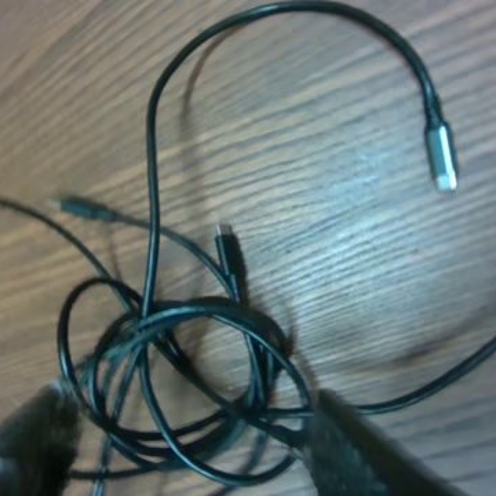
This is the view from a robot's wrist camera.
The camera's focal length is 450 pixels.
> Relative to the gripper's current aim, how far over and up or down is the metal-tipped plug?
Right by 10.8cm and up by 3.4cm
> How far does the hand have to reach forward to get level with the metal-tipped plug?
13.5cm
